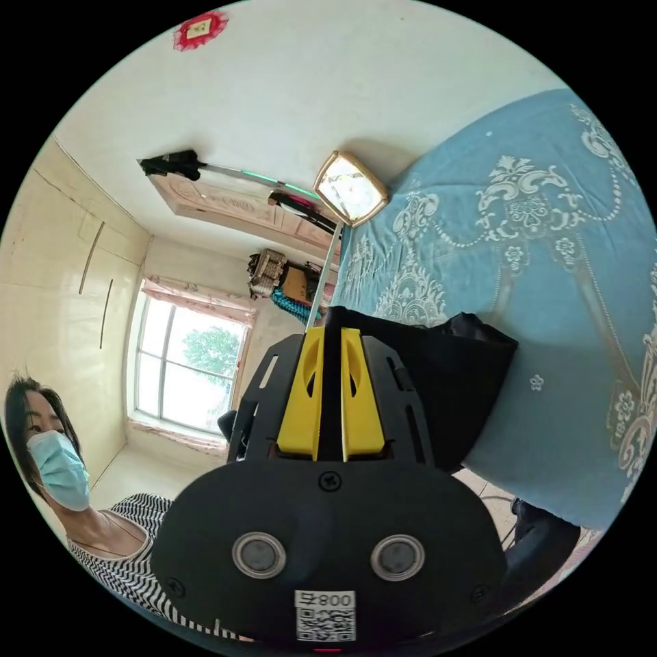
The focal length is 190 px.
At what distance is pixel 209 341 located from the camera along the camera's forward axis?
3.421 meters

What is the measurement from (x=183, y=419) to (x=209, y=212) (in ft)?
13.676

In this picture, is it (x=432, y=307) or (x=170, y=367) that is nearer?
(x=432, y=307)

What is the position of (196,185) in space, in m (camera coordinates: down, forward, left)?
(-1.434, 1.246, 1.305)

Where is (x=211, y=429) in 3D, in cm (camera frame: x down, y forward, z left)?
(213.1, 352.6, 269.3)

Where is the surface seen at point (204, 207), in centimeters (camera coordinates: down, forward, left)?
(-157.7, 178.2, 158.1)

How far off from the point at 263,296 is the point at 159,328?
2.480 m

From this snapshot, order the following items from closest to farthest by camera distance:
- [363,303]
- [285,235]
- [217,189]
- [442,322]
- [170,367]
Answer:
[442,322], [363,303], [217,189], [285,235], [170,367]

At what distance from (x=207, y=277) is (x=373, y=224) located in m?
3.297

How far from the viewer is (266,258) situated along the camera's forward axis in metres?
2.574

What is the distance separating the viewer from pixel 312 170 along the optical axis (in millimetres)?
985

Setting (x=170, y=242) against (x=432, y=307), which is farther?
(x=170, y=242)

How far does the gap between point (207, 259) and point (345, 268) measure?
124.80 inches

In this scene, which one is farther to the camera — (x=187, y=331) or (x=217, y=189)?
(x=187, y=331)

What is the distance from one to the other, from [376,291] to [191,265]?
12.075ft

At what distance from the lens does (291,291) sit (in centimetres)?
285.9

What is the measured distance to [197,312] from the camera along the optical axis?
306.5cm

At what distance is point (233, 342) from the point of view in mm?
3560

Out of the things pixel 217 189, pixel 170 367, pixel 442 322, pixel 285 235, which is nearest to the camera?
pixel 442 322

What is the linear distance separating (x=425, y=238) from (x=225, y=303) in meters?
3.485

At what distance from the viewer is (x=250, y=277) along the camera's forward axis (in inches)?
103.63

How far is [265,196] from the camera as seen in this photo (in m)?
1.368

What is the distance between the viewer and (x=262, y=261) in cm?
256.3
